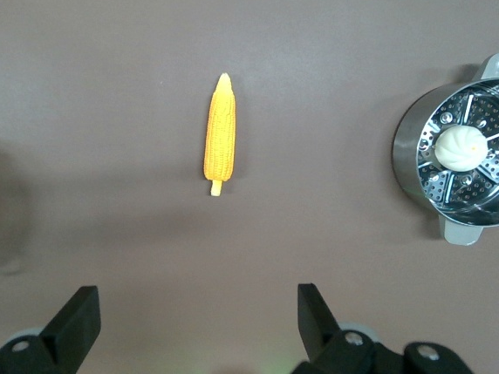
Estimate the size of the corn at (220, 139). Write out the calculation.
Physical size ≈ 21.1 cm
Edge pixels: (216, 196), (226, 73)
Size in the image = √((226 − 216)² + (196 − 73)²) = 123 px
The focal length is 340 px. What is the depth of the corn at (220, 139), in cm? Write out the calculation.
Depth = focal length × physical size / size in the image = 340 × 21.1 / 123 = 58.3 cm
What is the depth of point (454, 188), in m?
0.608
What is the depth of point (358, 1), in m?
0.562
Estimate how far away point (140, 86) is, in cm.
59.1
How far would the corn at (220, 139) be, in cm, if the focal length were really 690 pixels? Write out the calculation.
Depth = focal length × physical size / size in the image = 690 × 21.1 / 123 = 118.4 cm
